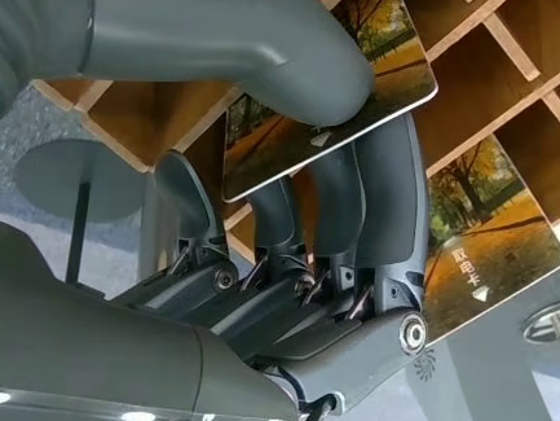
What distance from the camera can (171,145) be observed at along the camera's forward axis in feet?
0.548

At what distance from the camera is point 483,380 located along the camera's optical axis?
111.2cm

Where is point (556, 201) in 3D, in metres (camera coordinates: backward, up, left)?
(-0.151, 0.003, -0.080)

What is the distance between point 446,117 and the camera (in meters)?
0.157

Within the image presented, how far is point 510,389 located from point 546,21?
3.763ft

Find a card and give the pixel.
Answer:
(393, 66)

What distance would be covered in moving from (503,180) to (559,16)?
47mm

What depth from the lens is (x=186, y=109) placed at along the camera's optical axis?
0.165 m

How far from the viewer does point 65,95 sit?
0.516ft

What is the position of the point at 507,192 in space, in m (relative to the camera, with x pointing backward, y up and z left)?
(-0.156, 0.005, -0.067)

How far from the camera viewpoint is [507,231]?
0.154m

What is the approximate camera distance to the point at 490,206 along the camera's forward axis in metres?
0.159

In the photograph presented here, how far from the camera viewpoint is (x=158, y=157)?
0.557 ft
